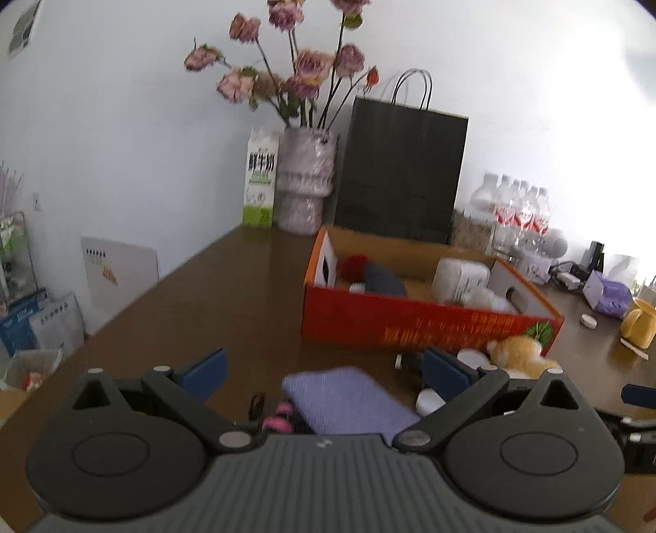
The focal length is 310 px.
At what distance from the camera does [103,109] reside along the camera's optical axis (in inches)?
28.70

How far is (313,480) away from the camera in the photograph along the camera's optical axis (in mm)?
47

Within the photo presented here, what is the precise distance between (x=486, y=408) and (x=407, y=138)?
62.2cm

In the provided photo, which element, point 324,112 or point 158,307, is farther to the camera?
point 324,112

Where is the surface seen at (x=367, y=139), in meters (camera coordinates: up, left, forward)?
(0.285, -0.089, 0.599)

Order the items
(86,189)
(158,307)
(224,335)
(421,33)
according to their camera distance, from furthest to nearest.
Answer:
(86,189)
(421,33)
(158,307)
(224,335)

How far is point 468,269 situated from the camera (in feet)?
1.417

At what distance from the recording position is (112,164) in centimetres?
80.2

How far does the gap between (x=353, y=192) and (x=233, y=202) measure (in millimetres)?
353

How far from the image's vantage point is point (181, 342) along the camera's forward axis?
0.298 meters

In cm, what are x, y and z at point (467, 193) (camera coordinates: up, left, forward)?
(20.6, -36.1, 70.2)

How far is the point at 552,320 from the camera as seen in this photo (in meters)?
0.296

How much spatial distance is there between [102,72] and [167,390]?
120.2 cm

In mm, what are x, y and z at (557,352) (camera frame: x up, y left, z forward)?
(-117, -347, 351)

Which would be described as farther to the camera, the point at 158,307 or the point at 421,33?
the point at 421,33

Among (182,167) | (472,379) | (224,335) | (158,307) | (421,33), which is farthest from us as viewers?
(182,167)

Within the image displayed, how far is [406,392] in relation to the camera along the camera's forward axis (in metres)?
0.272

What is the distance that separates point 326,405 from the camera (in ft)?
0.707

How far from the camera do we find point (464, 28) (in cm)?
52.7

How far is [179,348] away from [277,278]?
8.23 inches

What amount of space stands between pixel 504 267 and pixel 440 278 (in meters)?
0.135

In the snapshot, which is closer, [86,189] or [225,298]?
[225,298]

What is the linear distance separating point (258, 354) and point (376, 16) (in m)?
0.793
